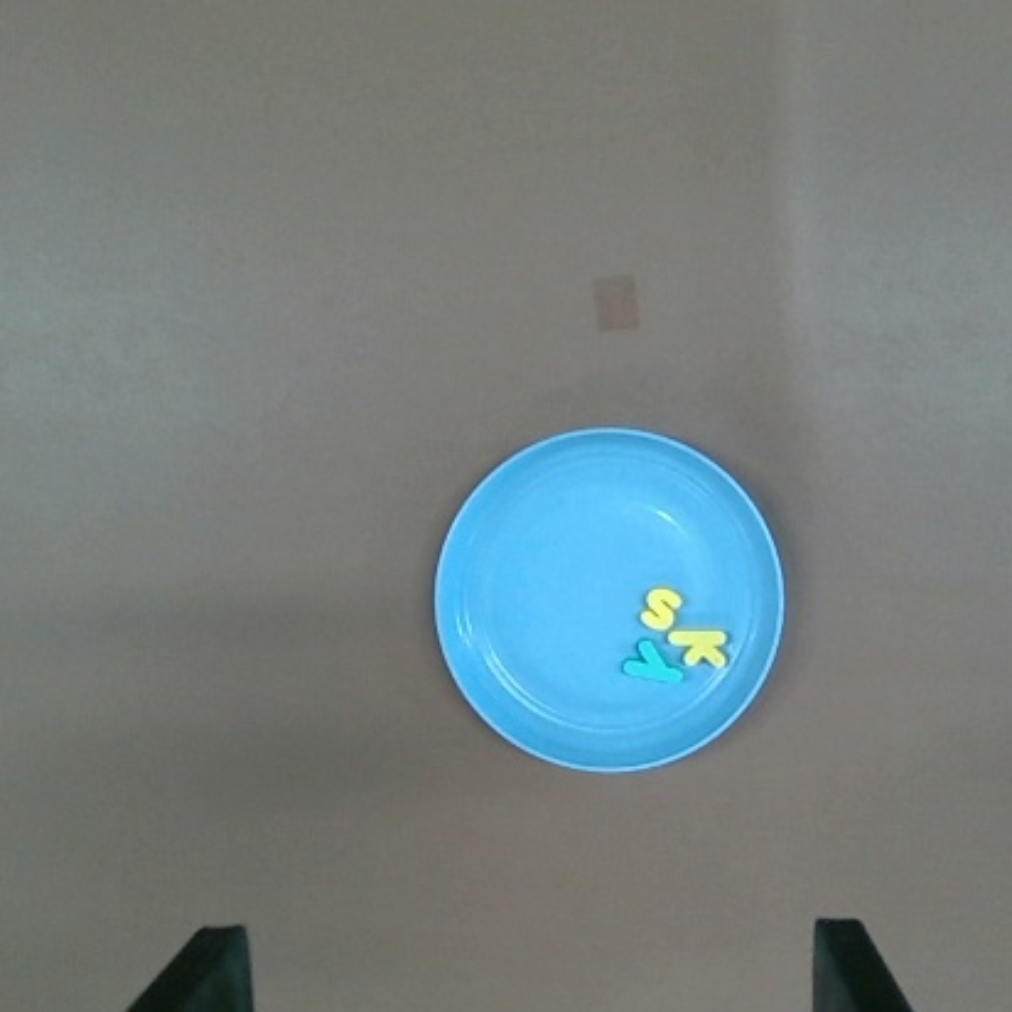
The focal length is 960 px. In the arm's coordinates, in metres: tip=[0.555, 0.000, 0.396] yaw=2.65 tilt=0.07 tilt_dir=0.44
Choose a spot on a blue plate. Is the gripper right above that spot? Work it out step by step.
Blue plate: at (610, 598)
Going straight down, the gripper lands at: (610, 586)
Offset right in the image: about 0.000 m
Offset up in the image: about -0.007 m
Image right, in the arm's axes = (cos(yaw), sin(yaw)) = (cos(2.65), sin(2.65)) = (-0.882, 0.472)
Image up, in the arm's axes = (-sin(yaw), cos(yaw)) = (-0.472, -0.882)
Move = offset right * image right + offset up * image up = 0.000 * (-0.882, 0.472) + (-0.007) * (-0.472, -0.882) = (0.003, 0.006) m
Target = tip + move = (0.555, 0.000) + (0.003, 0.006) = (0.558, 0.006) m
Distance to move = sqrt(0.003^2 + 0.006^2) = 0.007 m
Lined up (within 0.02 m)? 0.007 < 0.02, so yes
